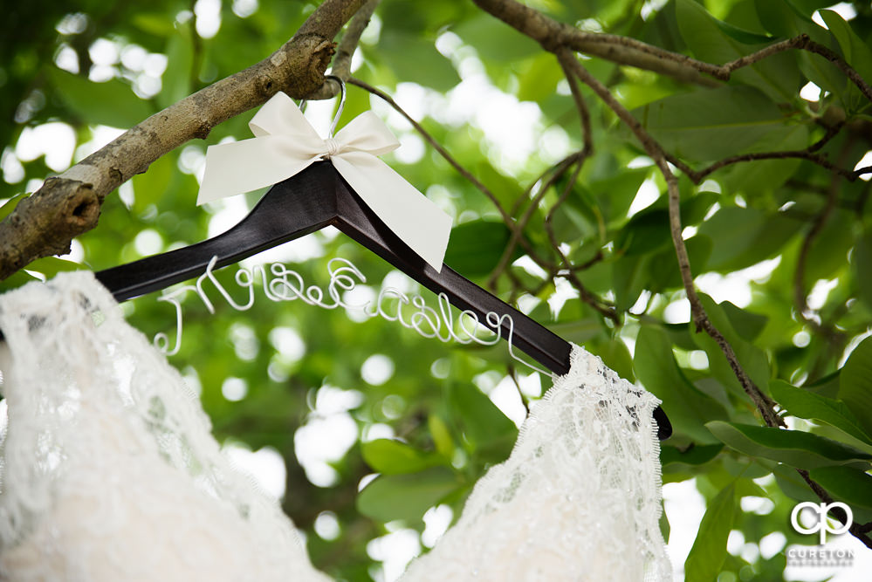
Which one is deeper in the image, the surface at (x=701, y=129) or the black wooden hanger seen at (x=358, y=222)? the surface at (x=701, y=129)
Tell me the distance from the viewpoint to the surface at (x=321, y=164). about 50.8 cm
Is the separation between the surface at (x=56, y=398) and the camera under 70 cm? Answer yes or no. yes
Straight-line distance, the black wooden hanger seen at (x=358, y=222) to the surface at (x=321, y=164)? about 4.6 cm
